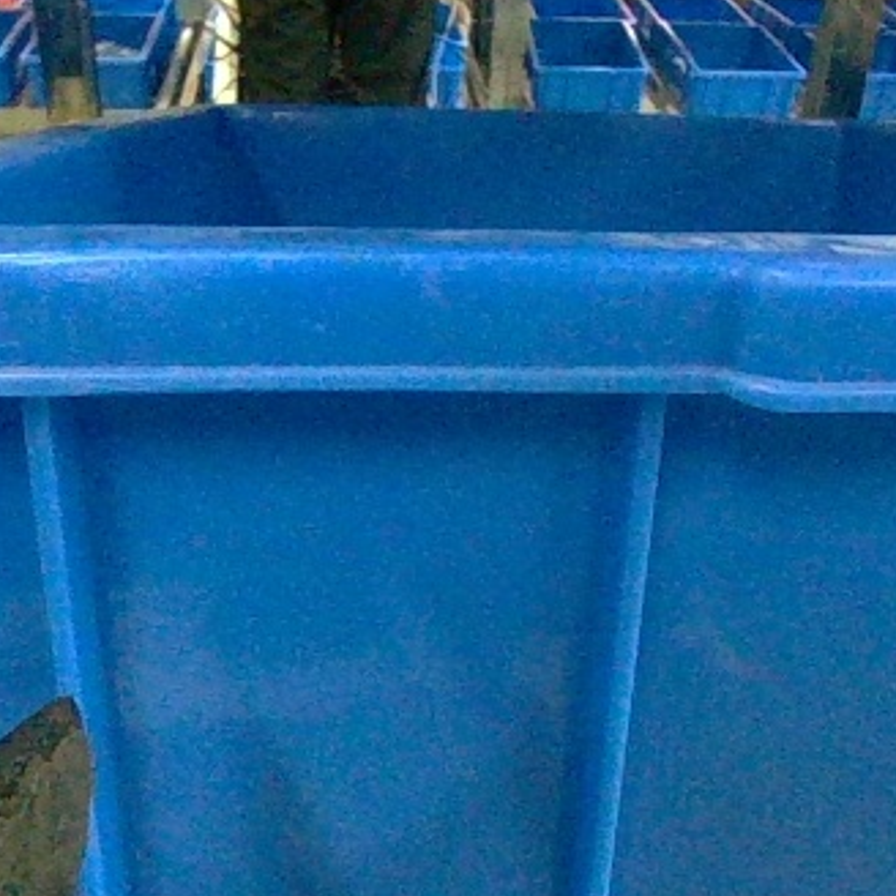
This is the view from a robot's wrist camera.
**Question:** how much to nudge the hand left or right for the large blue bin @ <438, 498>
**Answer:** left by 1.1 cm

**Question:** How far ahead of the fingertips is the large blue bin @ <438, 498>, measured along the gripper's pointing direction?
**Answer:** 4.8 cm

